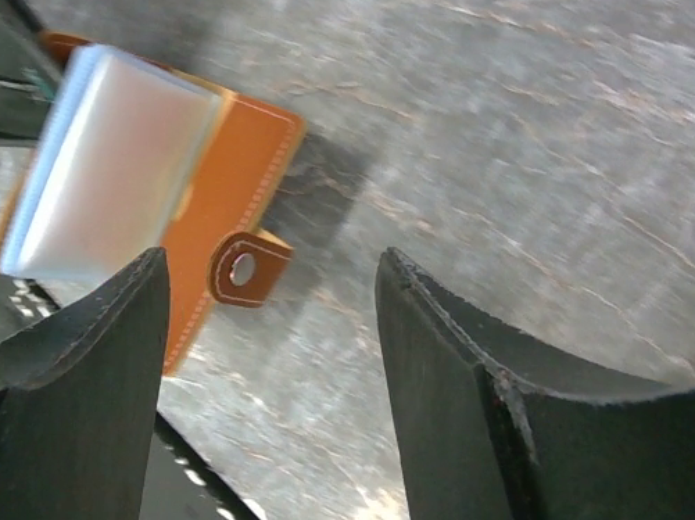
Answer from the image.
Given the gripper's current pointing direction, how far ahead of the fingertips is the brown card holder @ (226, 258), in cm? 4.6
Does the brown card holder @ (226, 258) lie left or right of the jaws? left
